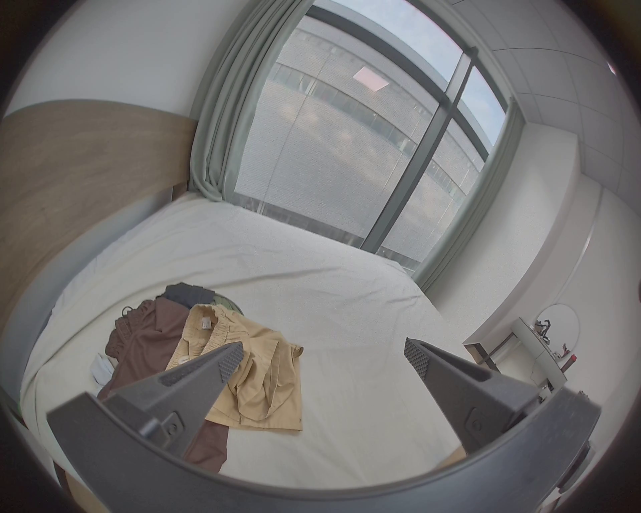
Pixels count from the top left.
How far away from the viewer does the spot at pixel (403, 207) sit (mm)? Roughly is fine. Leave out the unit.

1426

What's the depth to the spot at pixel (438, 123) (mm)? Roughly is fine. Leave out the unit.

1086

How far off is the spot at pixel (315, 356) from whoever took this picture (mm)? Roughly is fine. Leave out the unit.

480

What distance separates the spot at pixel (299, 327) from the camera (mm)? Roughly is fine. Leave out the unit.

549

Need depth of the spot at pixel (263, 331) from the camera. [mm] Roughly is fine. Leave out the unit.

431

